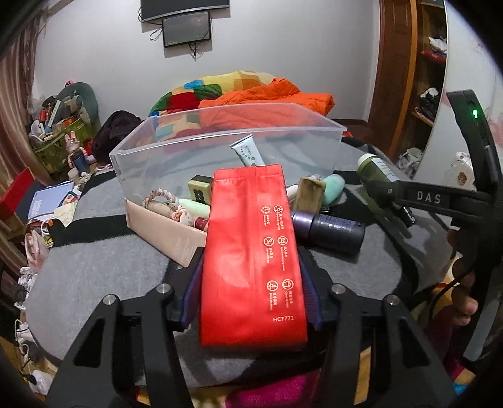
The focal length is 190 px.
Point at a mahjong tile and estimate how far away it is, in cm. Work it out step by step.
Location: (199, 188)
Edges: (198, 202), (200, 175)
Size in pixels = sqrt((200 - 198)^2 + (202 - 175)^2) = 27 px
Real size ≈ 2.7 cm
Depth = focal length * real size / size in pixels = 190 * 2.7 / 27 = 19.0 cm
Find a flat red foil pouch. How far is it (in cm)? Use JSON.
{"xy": [251, 251], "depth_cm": 10.4}
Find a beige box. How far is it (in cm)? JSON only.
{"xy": [163, 228], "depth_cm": 15.0}
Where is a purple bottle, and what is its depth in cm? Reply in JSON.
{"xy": [330, 230], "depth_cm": 13.8}
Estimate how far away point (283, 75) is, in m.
1.569
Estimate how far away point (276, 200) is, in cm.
12.5
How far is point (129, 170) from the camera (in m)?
0.167
